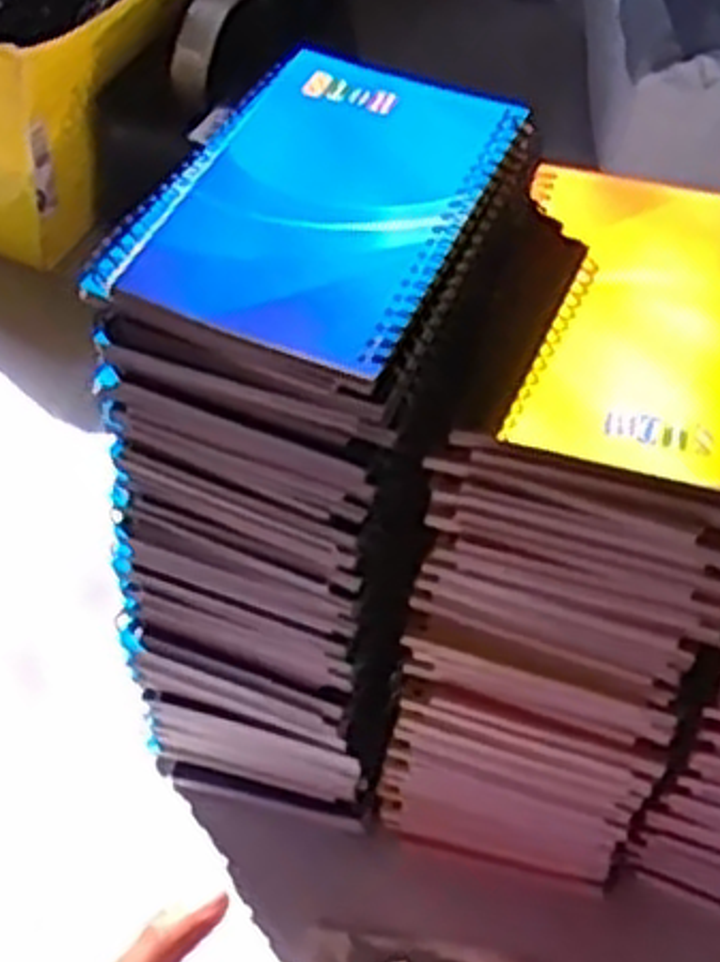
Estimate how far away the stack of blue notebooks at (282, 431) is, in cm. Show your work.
Endpoints: (364, 62), (180, 782)
True size: about 27.3 cm
Apparent size = sqrt((364 - 180)^2 + (782 - 62)^2) = 743 px
Focal length: about 1340 px
Distance = focal length * true size / apparent size = 1340 * 27.3 / 743 = 49.2 cm
